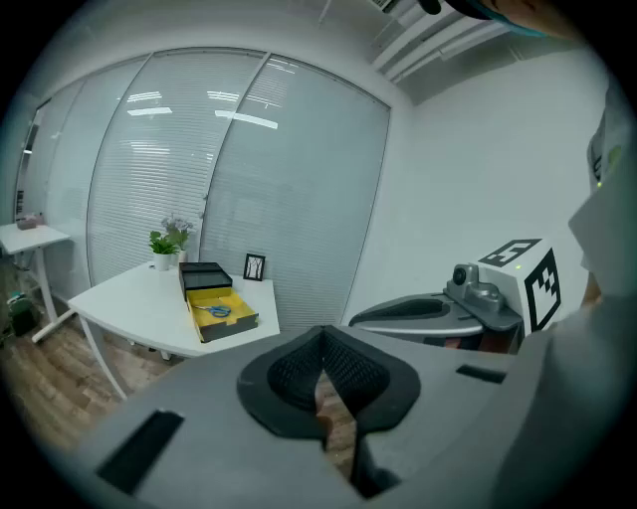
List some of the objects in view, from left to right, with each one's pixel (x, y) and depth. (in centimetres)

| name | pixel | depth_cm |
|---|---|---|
| black and yellow box | [202, 283] | 51.4 |
| blue scissors | [222, 311] | 47.1 |
| black picture frame | [251, 258] | 84.5 |

